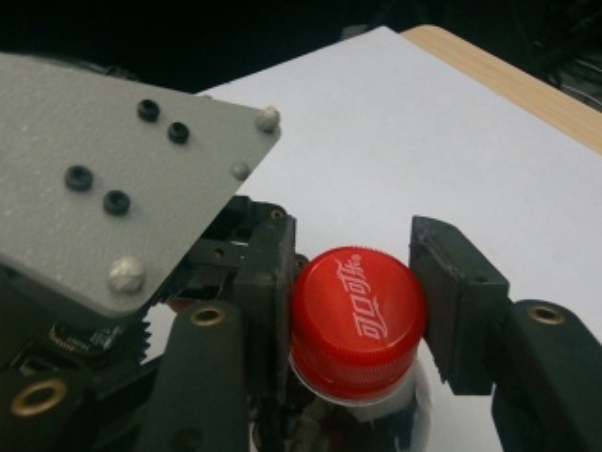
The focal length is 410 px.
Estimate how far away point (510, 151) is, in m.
0.40
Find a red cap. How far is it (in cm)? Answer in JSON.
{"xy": [356, 307], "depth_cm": 10.0}
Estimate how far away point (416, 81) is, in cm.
48.0
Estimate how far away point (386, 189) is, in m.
0.37
